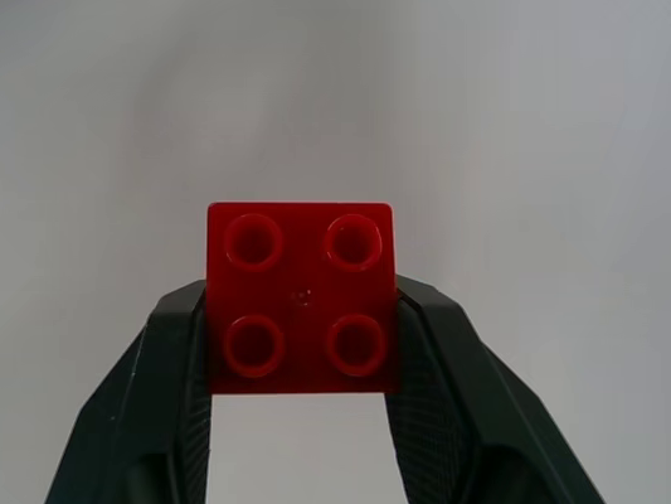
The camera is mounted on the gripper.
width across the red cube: 3 centimeters
